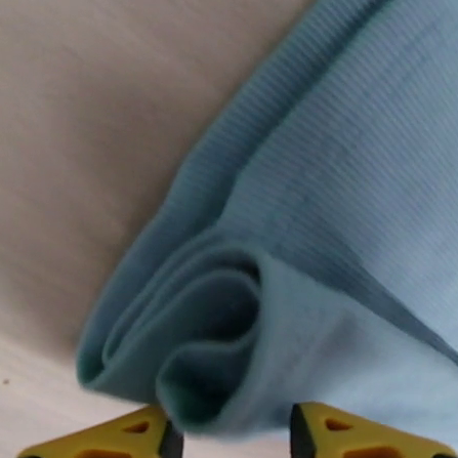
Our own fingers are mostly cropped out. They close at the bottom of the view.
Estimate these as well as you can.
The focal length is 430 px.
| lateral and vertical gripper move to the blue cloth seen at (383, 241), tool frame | 4 cm to the right, 3 cm up |
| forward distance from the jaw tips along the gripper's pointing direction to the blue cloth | 3 cm |
